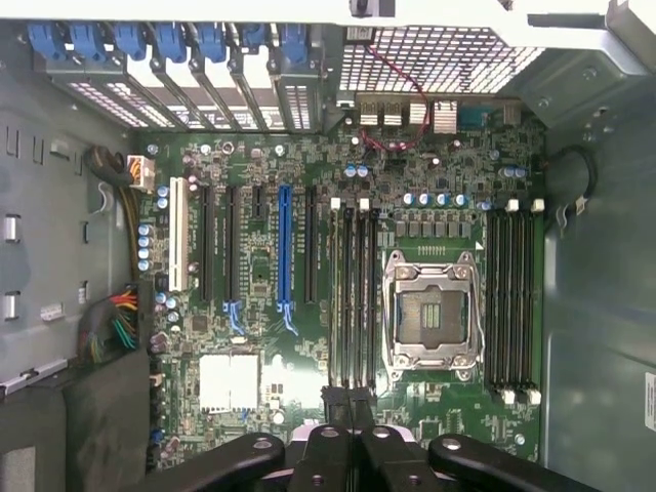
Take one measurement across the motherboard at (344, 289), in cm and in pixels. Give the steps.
Real size ≈ 30.7 cm
Endpoints: (155, 294), (541, 285)
Size in the image = √((541 - 155)² + (294 - 285)²) = 386 px
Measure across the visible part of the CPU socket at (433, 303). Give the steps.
Real size ≈ 8.4 cm
Endpoints: (433, 263), (433, 369)
Size in the image = 369 - 263 = 106 px
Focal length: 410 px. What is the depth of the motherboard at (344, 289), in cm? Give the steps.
Depth = focal length × real size / size in the image = 410 × 30.7 / 386 = 32.6 cm
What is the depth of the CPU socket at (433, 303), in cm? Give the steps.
Depth = focal length × real size / size in the image = 410 × 8.4 / 106 = 32.5 cm
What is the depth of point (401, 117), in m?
0.309
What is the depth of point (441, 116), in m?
0.293
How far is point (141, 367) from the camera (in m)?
0.285
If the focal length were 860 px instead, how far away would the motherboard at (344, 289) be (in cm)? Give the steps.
Depth = focal length × real size / size in the image = 860 × 30.7 / 386 = 68.4 cm
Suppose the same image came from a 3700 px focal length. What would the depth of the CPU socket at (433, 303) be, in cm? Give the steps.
Depth = focal length × real size / size in the image = 3700 × 8.4 / 106 = 293.2 cm
